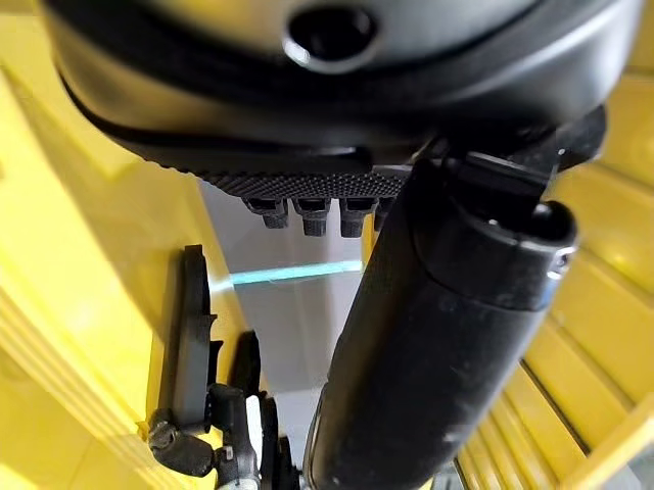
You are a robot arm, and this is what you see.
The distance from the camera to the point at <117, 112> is 6.2 centimetres.
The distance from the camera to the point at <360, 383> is 8.2 centimetres.
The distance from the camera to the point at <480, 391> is 8.1 centimetres.
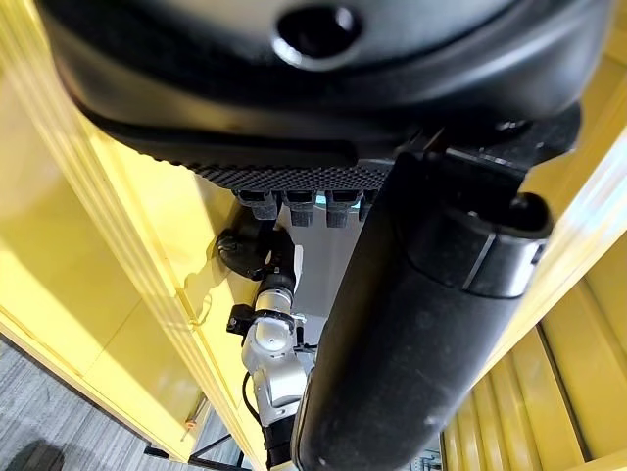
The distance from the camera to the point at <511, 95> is 4.5 centimetres.
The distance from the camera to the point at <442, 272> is 6.3 centimetres.
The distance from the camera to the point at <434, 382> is 7.6 centimetres.
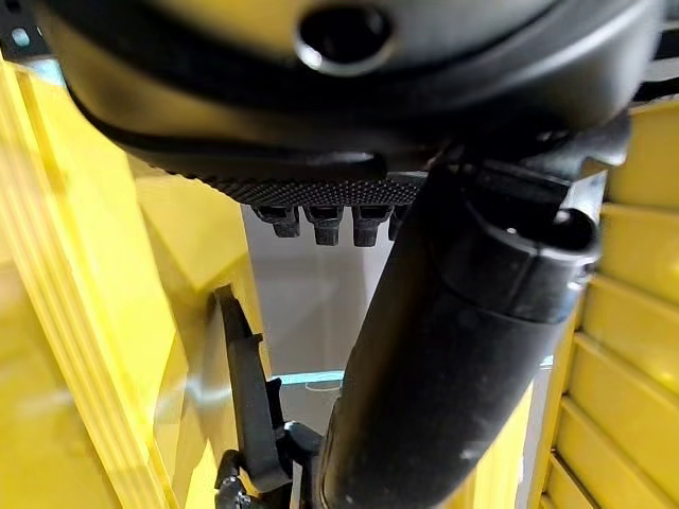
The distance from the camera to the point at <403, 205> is 9.9 centimetres.
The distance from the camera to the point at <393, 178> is 8.0 centimetres.
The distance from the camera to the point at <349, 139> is 6.1 centimetres.
